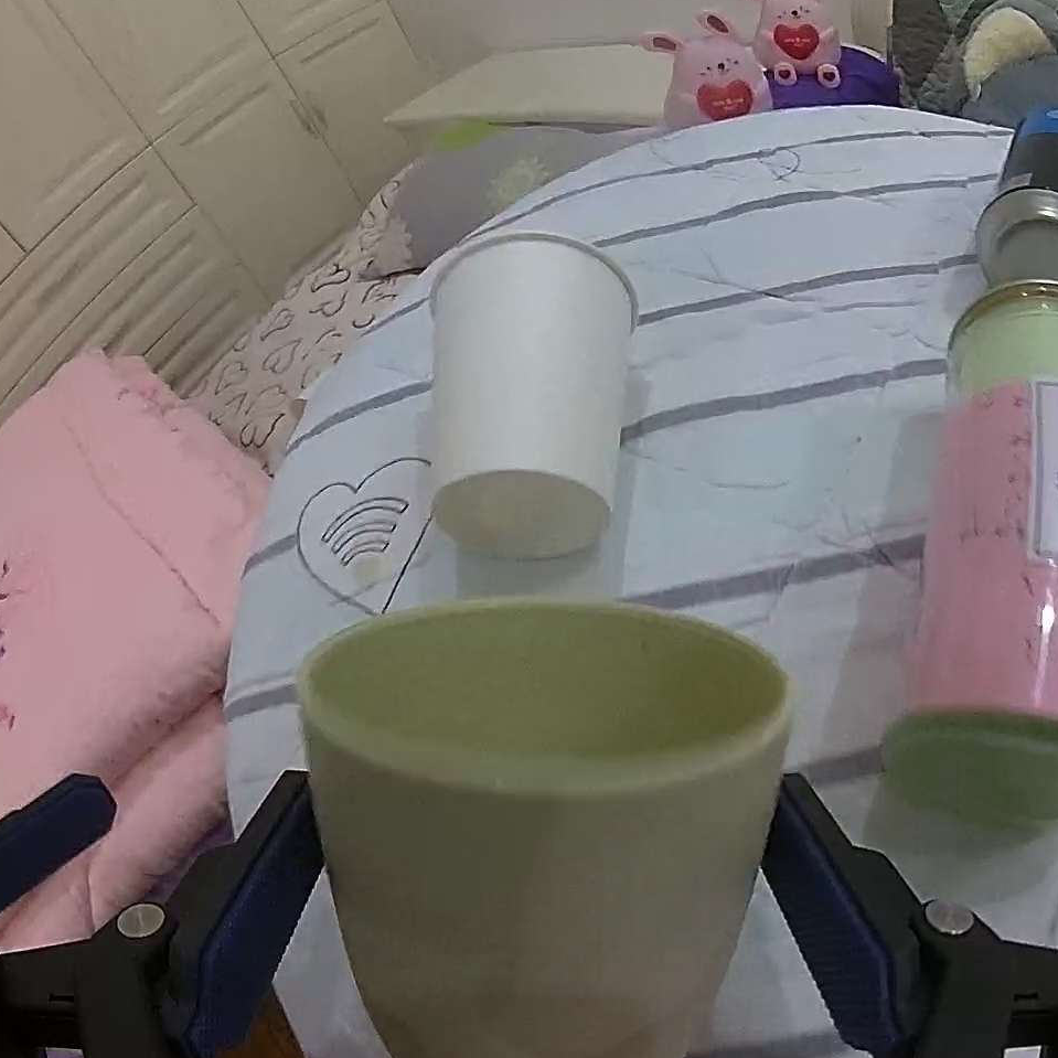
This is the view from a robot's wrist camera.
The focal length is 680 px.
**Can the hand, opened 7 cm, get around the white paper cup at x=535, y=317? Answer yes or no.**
Yes.

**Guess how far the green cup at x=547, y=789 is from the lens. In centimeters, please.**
I'd estimate 7 cm.

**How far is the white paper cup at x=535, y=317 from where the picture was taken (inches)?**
Its depth is about 7 in.

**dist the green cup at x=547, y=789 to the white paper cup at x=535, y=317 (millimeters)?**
About 158 mm.

